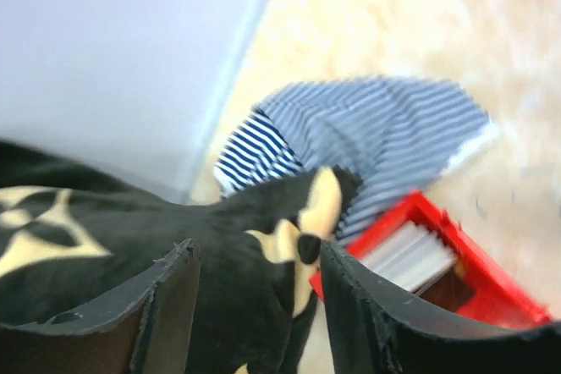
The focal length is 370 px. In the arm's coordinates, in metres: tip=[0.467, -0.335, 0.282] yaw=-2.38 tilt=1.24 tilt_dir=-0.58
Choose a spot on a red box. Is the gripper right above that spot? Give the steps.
Red box: at (500, 306)
Going straight down, the gripper lands at: (404, 290)
Offset right in the image ≈ 0.078 m
Offset up in the image ≈ -0.017 m
Image right, in the arm's axes = (cos(yaw), sin(yaw)) = (cos(-2.38), sin(-2.38)) = (-0.724, -0.690)
Image up, in the arm's axes = (-sin(yaw), cos(yaw)) = (0.690, -0.724)
Move = offset right × image right + offset up × image up = 0.078 × (-0.724, -0.690) + (-0.017) × (0.690, -0.724) = (-0.068, -0.042) m
Target = tip + move = (0.467, -0.335) + (-0.068, -0.042) = (0.399, -0.377) m
Distance to move = √((-0.068)² + (-0.042)²) = 0.080 m
Lined up (within 0.02 m)? 0.080 ≥ 0.02, so no
